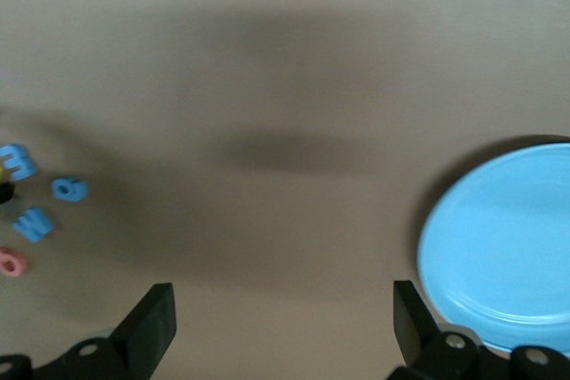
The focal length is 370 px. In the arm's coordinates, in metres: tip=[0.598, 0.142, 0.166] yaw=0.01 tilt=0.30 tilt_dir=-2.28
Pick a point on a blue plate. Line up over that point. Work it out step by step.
Blue plate: at (523, 247)
Where the gripper would land: (333, 156)
Gap right in the picture: about 0.162 m
Gap up in the picture: about -0.072 m
Picture right, in the arm's axes = (cos(yaw), sin(yaw)) = (cos(0.01), sin(0.01)) = (1.000, 0.010)
Picture up, in the arm's axes = (-sin(yaw), cos(yaw)) = (-0.010, 1.000)
Move = gap right * picture right + gap up * picture up = 0.162 * (1.000, 0.010) + (-0.072) * (-0.010, 1.000) = (0.163, -0.070) m
Target = tip + move = (0.598, 0.142) + (0.163, -0.070) = (0.761, 0.072) m
Length of the move = sqrt(0.163^2 + (-0.070)^2) = 0.177 m
Lined up before moving (within 0.02 m)? 0.177 >= 0.02, so no
